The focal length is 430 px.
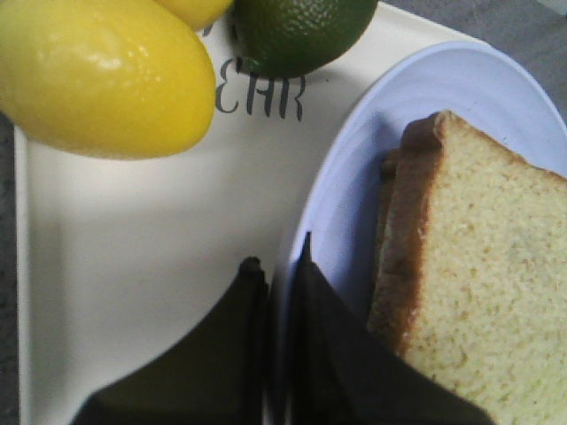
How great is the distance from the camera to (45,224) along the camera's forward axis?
158mm

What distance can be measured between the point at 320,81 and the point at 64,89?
168 millimetres

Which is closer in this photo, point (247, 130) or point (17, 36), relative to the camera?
point (17, 36)

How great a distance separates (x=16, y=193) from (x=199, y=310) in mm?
84

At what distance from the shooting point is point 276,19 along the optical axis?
195 millimetres

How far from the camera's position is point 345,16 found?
20.1 cm

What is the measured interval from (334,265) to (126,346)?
0.086 meters

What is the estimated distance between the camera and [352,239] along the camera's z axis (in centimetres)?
17.2

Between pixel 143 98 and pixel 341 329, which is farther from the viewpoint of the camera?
pixel 143 98

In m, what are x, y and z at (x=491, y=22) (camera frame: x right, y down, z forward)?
(0.210, -0.173, 0.445)

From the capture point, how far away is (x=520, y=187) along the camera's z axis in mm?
161

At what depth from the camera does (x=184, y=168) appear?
198 mm

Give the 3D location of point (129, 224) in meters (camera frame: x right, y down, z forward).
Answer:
(-0.063, 0.013, 0.178)

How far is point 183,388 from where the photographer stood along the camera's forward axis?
61 mm

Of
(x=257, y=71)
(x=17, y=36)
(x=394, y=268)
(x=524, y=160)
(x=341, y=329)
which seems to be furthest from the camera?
(x=257, y=71)

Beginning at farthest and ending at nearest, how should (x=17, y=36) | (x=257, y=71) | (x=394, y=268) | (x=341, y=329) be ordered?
(x=257, y=71), (x=394, y=268), (x=17, y=36), (x=341, y=329)

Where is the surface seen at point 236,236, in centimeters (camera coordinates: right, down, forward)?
(-2.3, 2.1, 20.8)

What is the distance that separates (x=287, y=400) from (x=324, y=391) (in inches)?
1.54

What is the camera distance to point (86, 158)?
172 mm

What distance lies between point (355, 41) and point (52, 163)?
0.149 meters

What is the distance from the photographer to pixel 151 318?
6.91 inches

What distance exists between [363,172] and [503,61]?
7.5 centimetres
